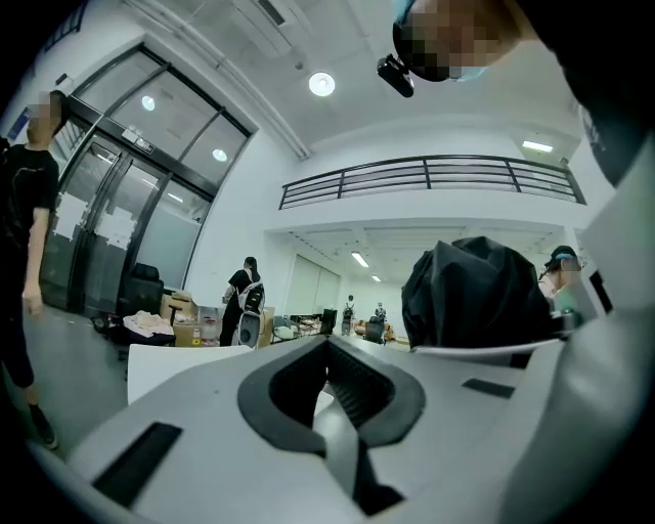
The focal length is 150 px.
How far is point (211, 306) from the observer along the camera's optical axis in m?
1.881

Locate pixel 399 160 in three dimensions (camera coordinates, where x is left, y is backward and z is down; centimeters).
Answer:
(-128.7, -229.8, -179.1)

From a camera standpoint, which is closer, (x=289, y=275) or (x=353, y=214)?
(x=353, y=214)

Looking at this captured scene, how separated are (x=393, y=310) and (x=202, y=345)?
6.014 meters

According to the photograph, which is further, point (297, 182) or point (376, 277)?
point (376, 277)

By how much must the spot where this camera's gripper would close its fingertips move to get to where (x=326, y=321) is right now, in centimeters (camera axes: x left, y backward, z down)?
(-0.1, -527.5, 214.7)

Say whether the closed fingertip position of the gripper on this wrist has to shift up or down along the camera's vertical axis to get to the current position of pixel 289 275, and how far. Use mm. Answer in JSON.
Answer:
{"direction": "down", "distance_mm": 333}

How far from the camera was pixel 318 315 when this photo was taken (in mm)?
5579

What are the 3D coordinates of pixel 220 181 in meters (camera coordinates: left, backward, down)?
(2.171, -2.594, -1.634)

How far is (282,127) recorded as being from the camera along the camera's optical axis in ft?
9.913

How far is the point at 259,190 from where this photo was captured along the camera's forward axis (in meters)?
3.098

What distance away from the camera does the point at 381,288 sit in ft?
20.074

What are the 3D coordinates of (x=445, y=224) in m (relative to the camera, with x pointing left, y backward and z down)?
(-1.670, -1.830, -0.516)

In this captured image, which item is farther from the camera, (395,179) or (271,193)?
(271,193)

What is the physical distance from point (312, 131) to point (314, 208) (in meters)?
2.374

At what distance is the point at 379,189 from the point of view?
243.6 cm

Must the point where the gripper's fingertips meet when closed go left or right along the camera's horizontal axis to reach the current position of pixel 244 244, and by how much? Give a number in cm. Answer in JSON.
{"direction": "left", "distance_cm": 166.2}

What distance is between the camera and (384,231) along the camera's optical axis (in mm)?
2888

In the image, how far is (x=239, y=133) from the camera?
2.769m

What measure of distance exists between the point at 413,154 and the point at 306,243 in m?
3.411

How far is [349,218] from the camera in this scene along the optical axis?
2.352 metres

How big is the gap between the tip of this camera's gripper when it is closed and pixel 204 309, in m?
2.611

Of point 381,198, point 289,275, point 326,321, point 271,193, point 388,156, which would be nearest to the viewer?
point 381,198

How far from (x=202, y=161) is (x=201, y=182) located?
1.606 feet

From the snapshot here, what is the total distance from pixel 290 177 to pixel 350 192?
2.111 m

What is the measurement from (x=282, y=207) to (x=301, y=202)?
22.47 inches

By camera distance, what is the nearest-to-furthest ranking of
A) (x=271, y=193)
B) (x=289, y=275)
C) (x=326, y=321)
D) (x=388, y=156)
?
(x=388, y=156), (x=271, y=193), (x=289, y=275), (x=326, y=321)
